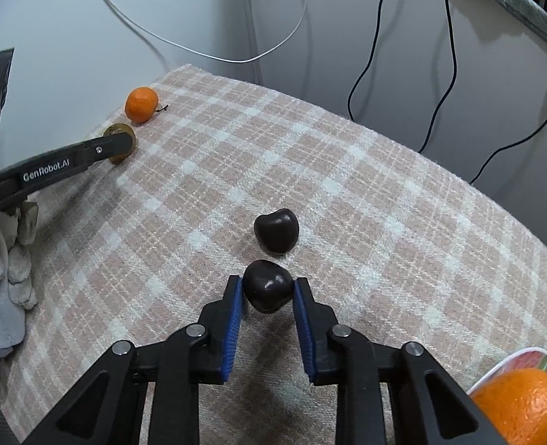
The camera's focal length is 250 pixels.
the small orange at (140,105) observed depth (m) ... 0.192
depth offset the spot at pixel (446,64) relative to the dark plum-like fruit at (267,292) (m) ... 0.097
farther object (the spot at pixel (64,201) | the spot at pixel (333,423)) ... spot at pixel (64,201)
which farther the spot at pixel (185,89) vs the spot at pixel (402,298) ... spot at pixel (185,89)
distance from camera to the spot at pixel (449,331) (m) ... 0.109
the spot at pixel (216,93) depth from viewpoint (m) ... 0.222
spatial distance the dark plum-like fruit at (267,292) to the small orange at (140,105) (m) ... 0.209
